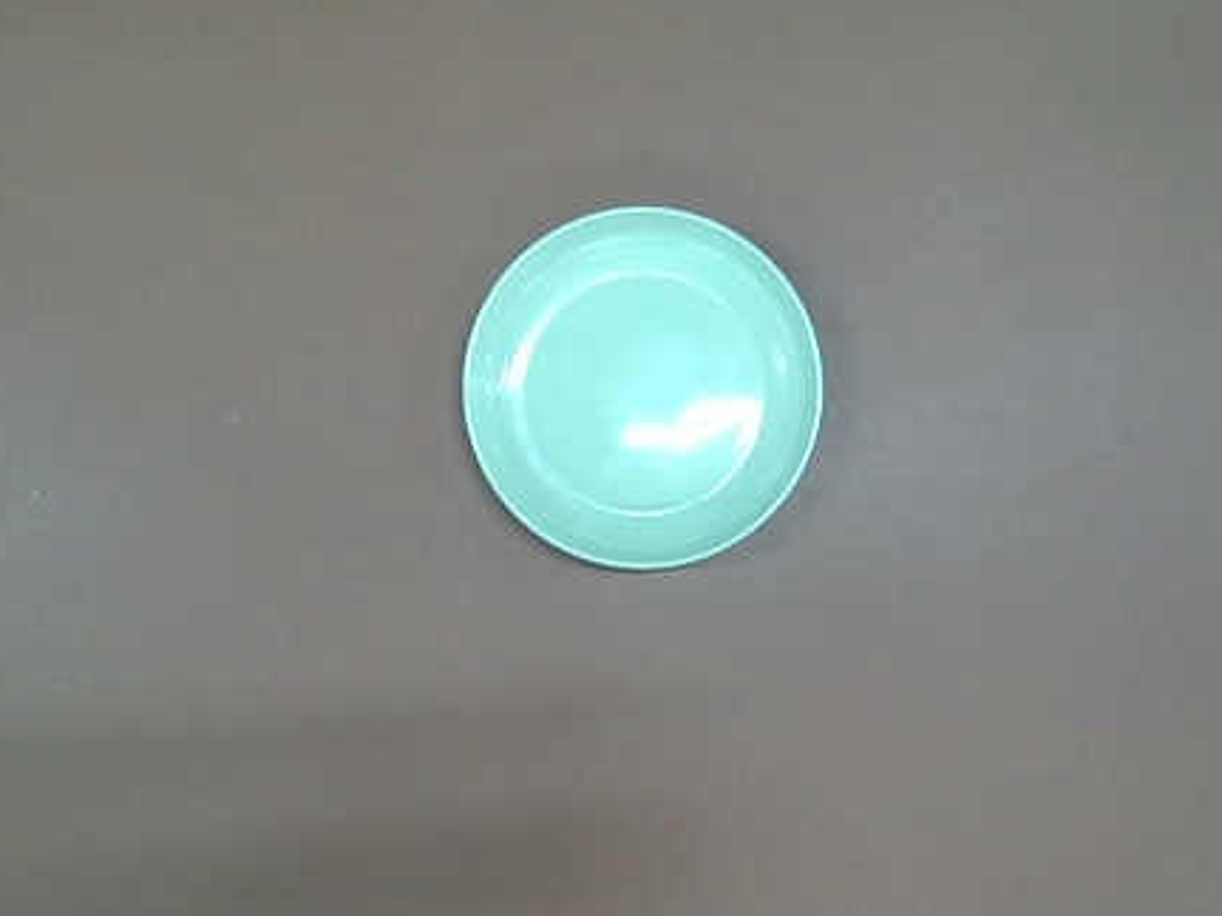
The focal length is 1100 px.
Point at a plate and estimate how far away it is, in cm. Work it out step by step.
Pixel: (642, 370)
Edge pixels: (642, 208), (642, 568)
Size in pixels = 568 − 208 = 360 px
True size ≈ 19.8 cm
Distance = focal length × true size / size in pixels = 1100 × 19.8 / 360 = 60.5 cm
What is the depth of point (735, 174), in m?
0.617
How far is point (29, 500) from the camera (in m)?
0.631
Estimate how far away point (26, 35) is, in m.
0.616
